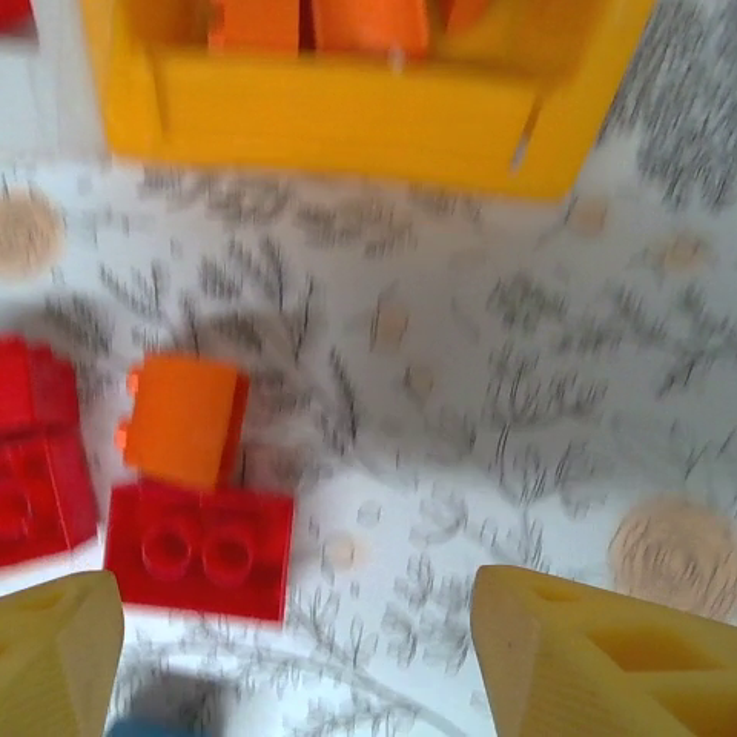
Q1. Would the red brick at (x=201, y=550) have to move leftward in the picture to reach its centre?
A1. no

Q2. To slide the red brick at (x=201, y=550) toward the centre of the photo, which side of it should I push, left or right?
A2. left

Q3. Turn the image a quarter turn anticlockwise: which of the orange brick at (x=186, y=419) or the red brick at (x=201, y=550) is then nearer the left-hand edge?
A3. the orange brick

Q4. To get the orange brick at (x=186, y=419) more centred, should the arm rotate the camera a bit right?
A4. no

